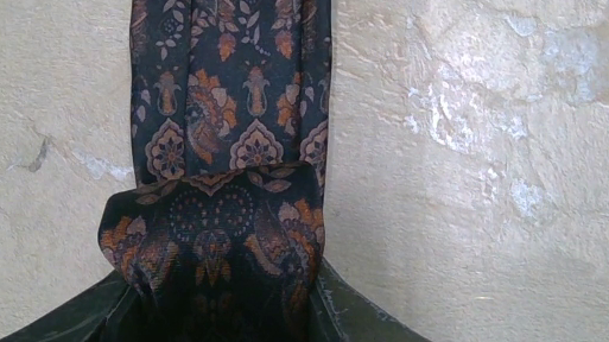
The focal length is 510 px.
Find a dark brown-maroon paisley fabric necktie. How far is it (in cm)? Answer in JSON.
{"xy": [209, 234], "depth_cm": 11.3}
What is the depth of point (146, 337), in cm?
10.0
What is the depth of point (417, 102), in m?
0.158
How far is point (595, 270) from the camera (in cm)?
14.7
